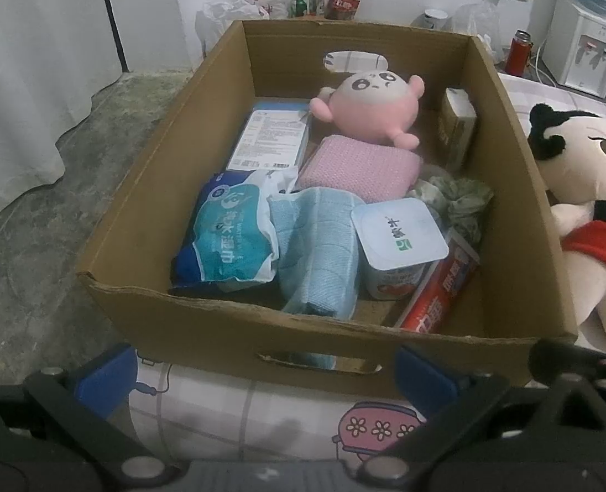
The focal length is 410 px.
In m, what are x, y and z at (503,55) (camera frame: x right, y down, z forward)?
(0.862, -0.798, 1.471)

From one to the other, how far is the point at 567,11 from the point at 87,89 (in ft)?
6.275

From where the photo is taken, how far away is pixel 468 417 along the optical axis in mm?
77

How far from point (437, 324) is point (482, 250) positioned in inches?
3.16

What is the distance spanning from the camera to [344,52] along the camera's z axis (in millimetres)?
471

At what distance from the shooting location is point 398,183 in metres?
0.378

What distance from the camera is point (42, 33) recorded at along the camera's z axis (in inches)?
36.32

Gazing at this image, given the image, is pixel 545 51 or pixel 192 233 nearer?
pixel 192 233

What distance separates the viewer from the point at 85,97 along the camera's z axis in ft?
3.928

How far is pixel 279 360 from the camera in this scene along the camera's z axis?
26.5 centimetres

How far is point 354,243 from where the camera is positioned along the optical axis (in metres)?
0.296

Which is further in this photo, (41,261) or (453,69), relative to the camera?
(41,261)

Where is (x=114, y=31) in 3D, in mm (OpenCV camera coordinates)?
(-682, -807, 1272)

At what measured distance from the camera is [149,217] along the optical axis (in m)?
0.304

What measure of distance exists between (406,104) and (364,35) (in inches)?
4.41

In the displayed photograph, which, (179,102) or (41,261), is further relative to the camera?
(41,261)

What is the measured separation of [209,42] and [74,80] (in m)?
0.533
